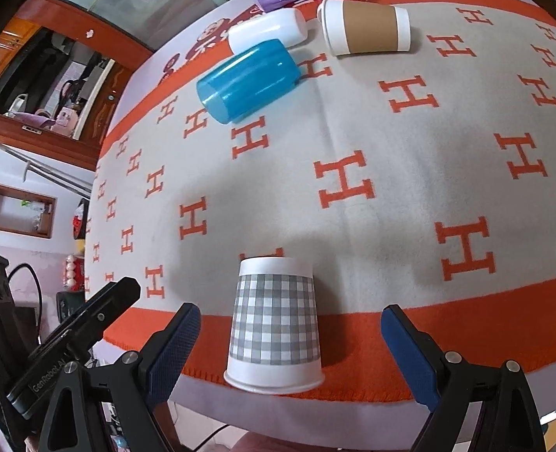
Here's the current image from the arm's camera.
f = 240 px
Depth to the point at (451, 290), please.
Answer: 139 millimetres
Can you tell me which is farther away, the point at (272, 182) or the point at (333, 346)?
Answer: the point at (272, 182)
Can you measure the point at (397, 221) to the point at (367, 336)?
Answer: 94 millimetres
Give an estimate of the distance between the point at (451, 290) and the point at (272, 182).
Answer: 185 millimetres
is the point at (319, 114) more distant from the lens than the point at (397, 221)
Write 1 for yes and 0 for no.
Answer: 1
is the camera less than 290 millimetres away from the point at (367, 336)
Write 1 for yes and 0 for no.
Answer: 1
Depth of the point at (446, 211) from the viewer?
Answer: 152 millimetres
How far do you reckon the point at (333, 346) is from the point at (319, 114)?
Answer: 216 millimetres
